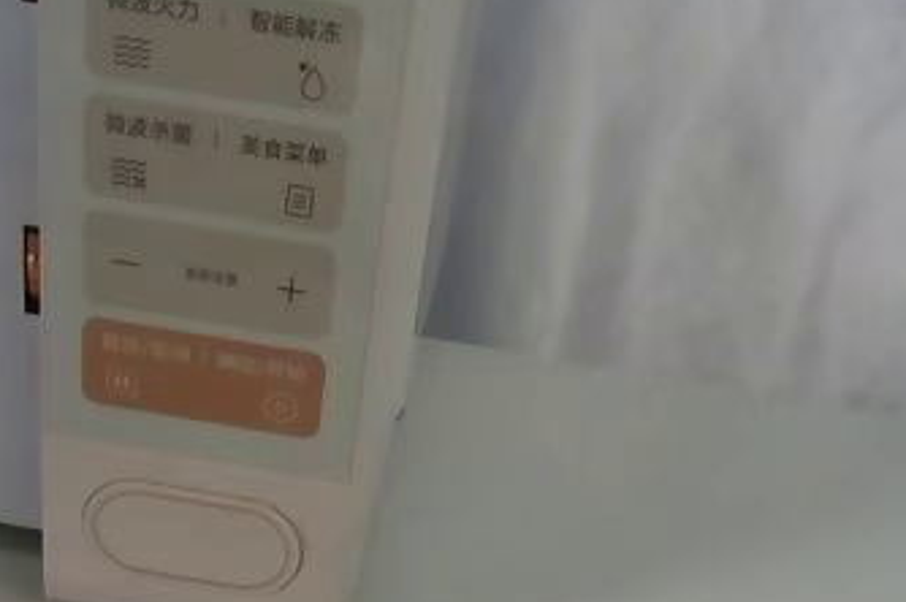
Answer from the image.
From one end to the other, the button at <169, 532> is roughly 2.2 inches.
In camera coordinates, the button at <169, 532> has a depth of 10.8 inches.
